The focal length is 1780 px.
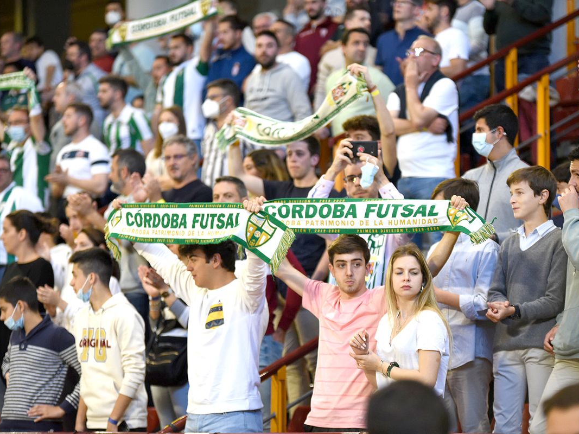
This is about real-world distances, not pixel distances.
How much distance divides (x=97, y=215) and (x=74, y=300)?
1328 mm

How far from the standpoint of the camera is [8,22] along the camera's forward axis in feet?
120

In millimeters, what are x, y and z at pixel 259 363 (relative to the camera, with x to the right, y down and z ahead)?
(-181, 872, 10605)

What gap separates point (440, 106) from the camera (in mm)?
13163

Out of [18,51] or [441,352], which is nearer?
[441,352]

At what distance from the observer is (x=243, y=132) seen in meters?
12.9

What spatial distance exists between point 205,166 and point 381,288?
22.9 ft

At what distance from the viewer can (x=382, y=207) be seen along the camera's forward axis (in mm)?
9806

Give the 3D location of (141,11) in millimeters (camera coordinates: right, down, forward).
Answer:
(-2175, -3034, 26211)

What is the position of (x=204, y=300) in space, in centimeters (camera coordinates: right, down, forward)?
(-49, 48, 1016)

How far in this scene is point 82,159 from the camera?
1770 centimetres

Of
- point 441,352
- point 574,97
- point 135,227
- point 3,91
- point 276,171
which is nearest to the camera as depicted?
point 441,352

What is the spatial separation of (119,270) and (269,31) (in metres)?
4.36

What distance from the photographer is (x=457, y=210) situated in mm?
9483

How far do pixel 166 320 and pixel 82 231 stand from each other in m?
2.19

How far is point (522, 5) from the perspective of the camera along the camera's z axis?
17.2m

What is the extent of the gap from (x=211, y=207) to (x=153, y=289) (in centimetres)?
136

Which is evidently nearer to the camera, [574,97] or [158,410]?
[158,410]

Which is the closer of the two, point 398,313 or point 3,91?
point 398,313

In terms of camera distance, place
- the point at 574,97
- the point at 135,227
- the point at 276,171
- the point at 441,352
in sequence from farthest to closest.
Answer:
the point at 574,97
the point at 276,171
the point at 135,227
the point at 441,352

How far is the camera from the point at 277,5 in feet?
95.9

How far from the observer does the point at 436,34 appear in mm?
17247

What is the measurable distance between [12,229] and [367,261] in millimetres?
5051
